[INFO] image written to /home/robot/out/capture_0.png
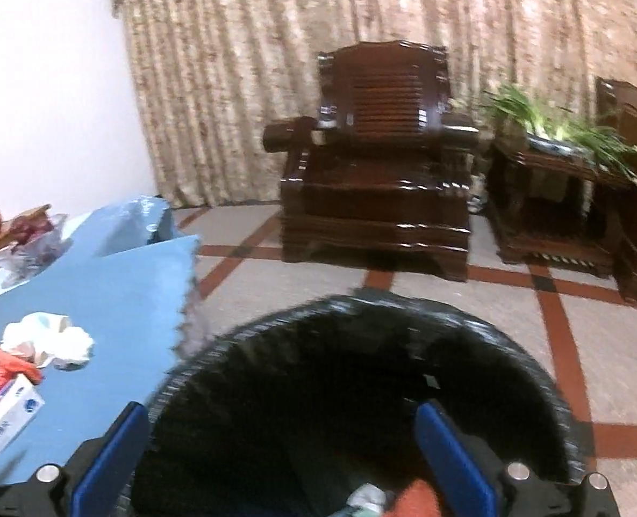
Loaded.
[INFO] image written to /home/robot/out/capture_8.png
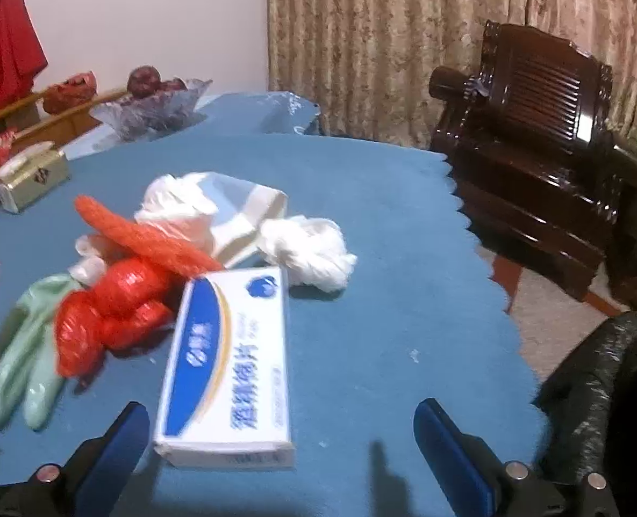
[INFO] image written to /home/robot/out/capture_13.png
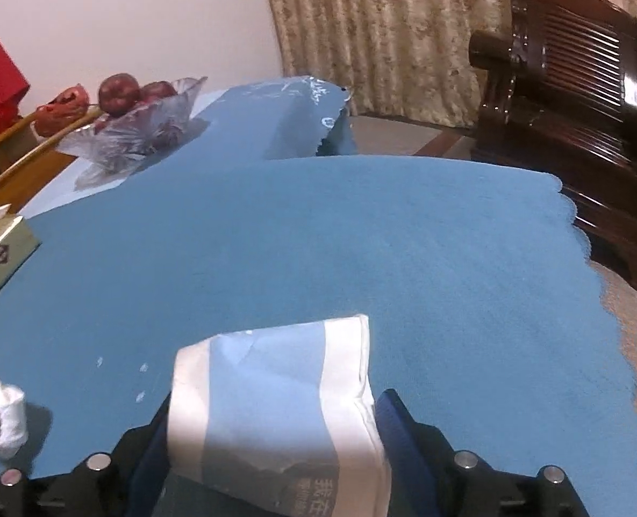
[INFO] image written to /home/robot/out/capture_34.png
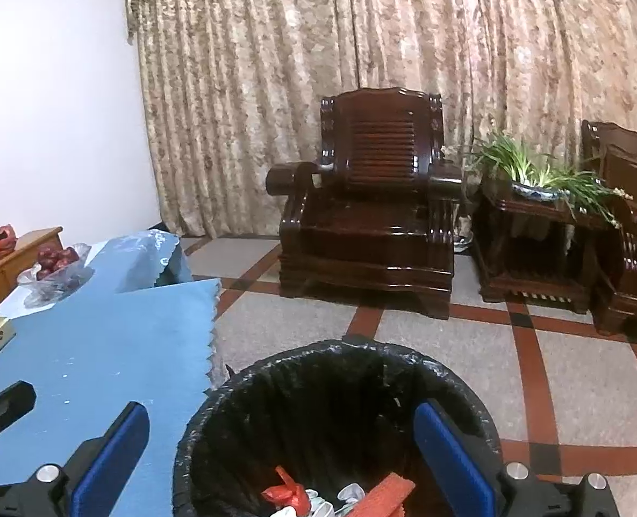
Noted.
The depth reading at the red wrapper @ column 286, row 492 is 0.385 meters.
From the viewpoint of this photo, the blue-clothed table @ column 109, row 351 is 0.490 meters away.
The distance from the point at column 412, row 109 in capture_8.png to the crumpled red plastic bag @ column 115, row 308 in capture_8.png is 2.145 meters.
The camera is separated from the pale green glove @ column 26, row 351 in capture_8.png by 0.135 meters.
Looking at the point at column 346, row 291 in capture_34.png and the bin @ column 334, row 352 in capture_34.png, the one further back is the point at column 346, row 291 in capture_34.png.
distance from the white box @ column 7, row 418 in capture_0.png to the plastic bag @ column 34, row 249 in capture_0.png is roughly 0.577 meters
